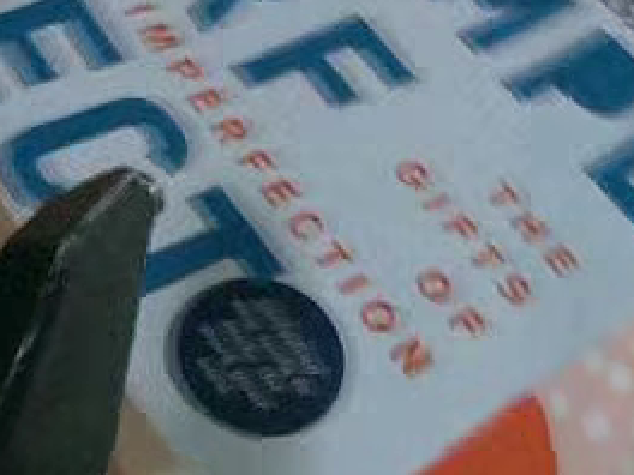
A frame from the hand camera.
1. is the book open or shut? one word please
shut
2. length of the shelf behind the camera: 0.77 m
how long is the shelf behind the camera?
0.77 m
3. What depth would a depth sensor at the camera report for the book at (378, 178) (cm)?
20.1 centimetres
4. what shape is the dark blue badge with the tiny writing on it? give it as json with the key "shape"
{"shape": "circle"}
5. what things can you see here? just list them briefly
a white book, a black gripper finger, something orange-red, a pink surface with white spots
